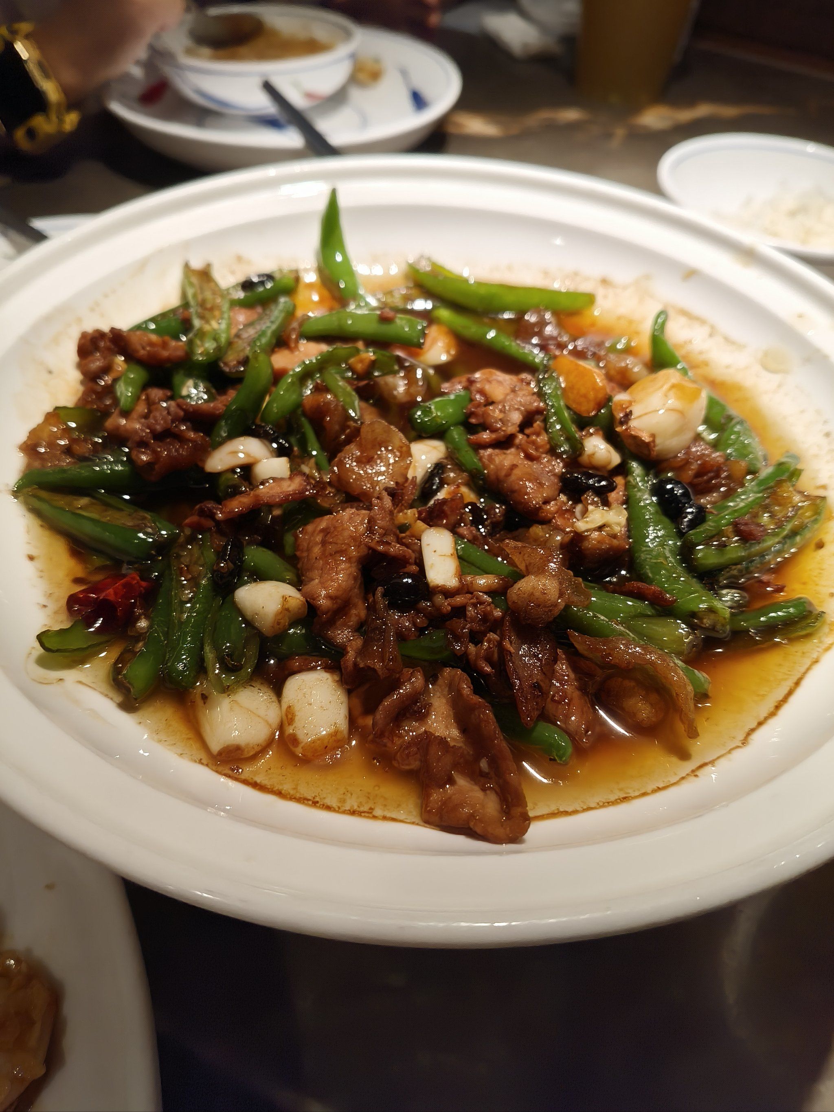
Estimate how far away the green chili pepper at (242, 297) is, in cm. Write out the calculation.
Edges: (152, 332), (298, 274)
Real size ≈ 5.3 cm
Apparent size = √((298 − 152)² + (332 − 274)²) = 157 px
Focal length ≈ 830 px
Distance = focal length × real size ÷ apparent size = 830 × 5.3 ÷ 157 = 28.0 cm
